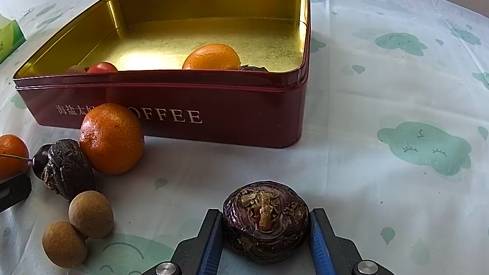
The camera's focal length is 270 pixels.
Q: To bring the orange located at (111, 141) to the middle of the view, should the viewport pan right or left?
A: Left
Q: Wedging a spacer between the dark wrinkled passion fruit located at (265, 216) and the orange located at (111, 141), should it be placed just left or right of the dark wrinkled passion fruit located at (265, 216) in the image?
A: Left
